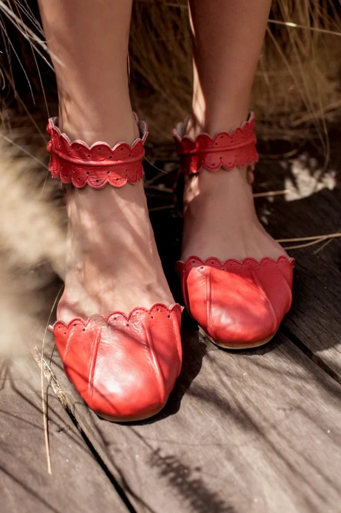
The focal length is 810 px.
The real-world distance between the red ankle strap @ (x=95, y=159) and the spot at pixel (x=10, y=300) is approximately 6.6 inches.
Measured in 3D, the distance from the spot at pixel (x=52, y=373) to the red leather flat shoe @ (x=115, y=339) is 2.7 inches.
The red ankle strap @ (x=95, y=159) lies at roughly 25.2 inches from the camera.
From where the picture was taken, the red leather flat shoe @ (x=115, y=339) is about 24.8 inches away.
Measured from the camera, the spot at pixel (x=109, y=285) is 25.9 inches away.
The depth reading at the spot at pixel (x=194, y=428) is 24.1 inches.
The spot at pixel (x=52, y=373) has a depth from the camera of 26.0 inches.
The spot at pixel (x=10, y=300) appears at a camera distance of 28.7 inches.
